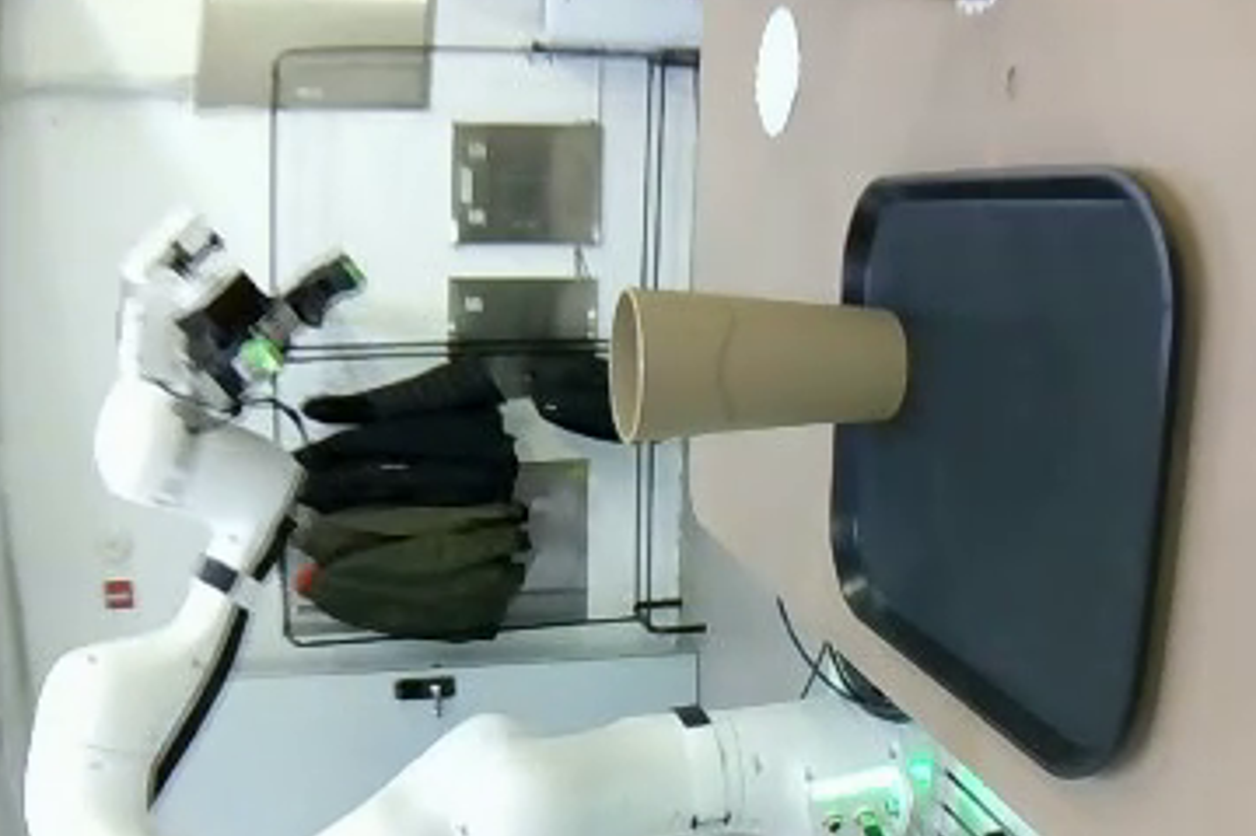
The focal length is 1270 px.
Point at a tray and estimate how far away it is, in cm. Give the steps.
Position in the image: (1019, 459)
Opposite edges: (993, 728), (1021, 173)
Size in the image = sqrt((1021 - 993)^2 + (728 - 173)^2) = 556 px
True size ≈ 26.5 cm
Depth = focal length * true size / size in the image = 1270 * 26.5 / 556 = 60.5 cm
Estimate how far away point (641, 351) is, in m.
0.649
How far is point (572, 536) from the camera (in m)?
4.530
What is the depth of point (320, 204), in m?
3.967
